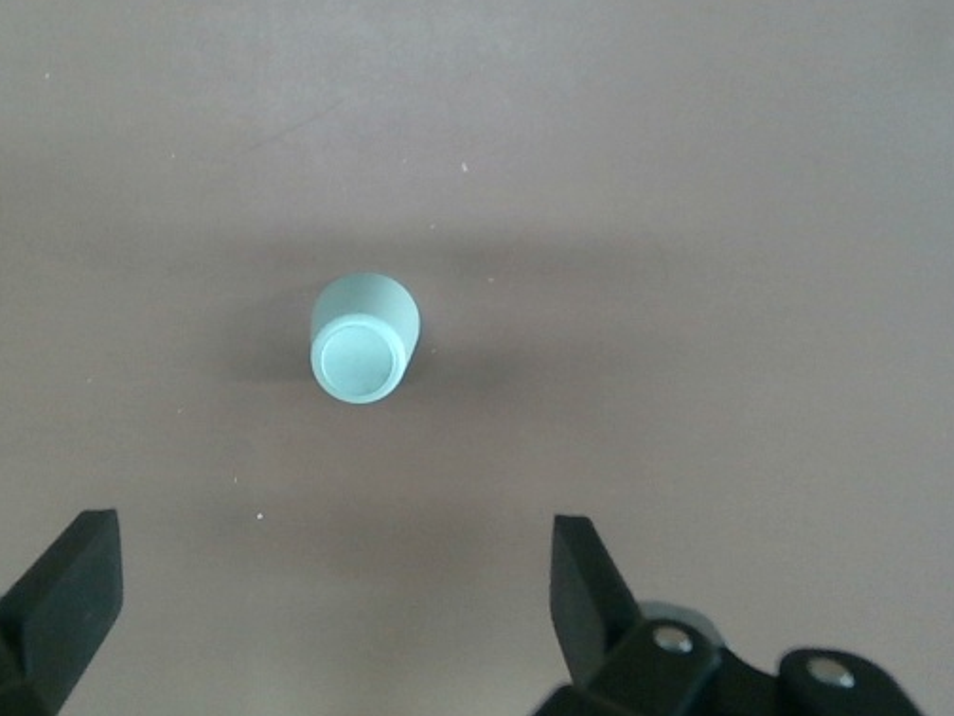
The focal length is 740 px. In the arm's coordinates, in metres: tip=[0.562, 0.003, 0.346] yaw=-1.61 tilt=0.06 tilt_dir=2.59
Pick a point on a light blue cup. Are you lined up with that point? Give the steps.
Light blue cup: pixel (364, 315)
Where the gripper would land: (385, 269)
Offset right in the image ≈ -0.011 m
Offset up in the image ≈ -0.013 m
Image right, in the arm's axes = (cos(yaw), sin(yaw)) = (cos(-1.61), sin(-1.61)) = (-0.039, -0.999)
Image up, in the arm's axes = (-sin(yaw), cos(yaw)) = (0.999, -0.039)
Move = offset right * image right + offset up * image up = -0.011 * (-0.039, -0.999) + (-0.013) * (0.999, -0.039) = (-0.013, 0.011) m
Target = tip + move = (0.562, 0.003) + (-0.013, 0.011) = (0.549, 0.014) m
Length of the move = sqrt((-0.013)^2 + 0.011^2) = 0.017 m
Lined up (within 0.02 m)? 0.017 < 0.02, so yes
